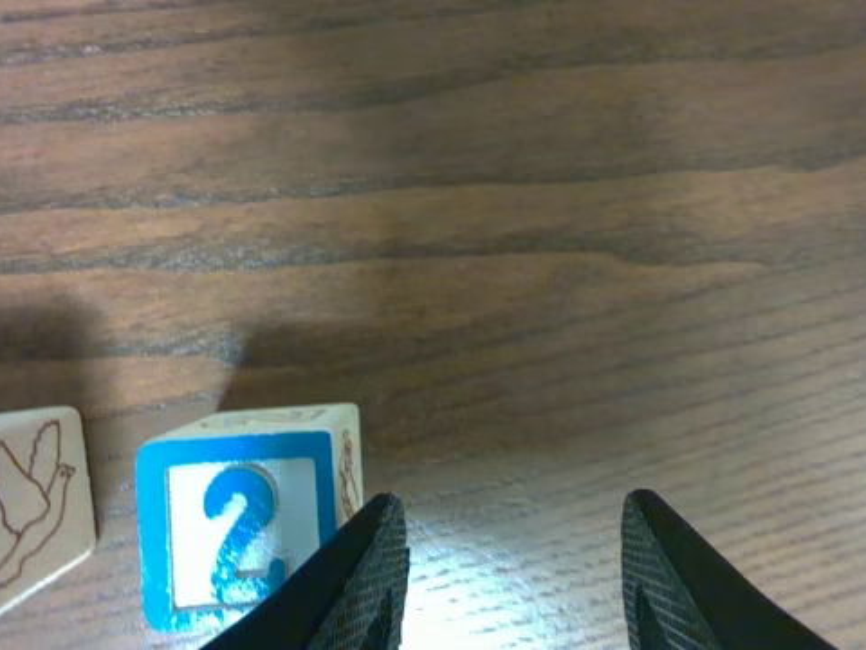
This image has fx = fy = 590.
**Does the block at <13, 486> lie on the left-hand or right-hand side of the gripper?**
left

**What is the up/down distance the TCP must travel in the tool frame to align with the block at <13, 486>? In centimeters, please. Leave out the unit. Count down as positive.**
-0.7

